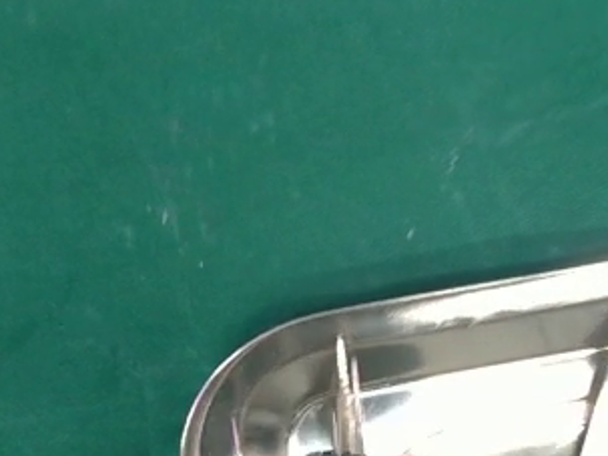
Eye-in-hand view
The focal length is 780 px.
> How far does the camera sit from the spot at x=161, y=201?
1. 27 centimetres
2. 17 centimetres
2
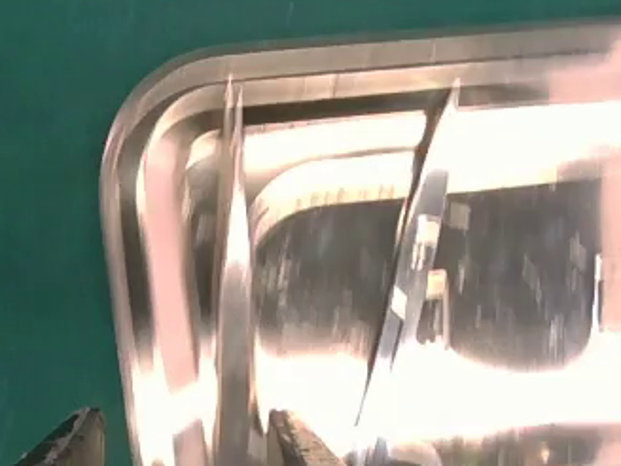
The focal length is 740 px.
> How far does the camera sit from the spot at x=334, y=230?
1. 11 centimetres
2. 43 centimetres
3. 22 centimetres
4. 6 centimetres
3
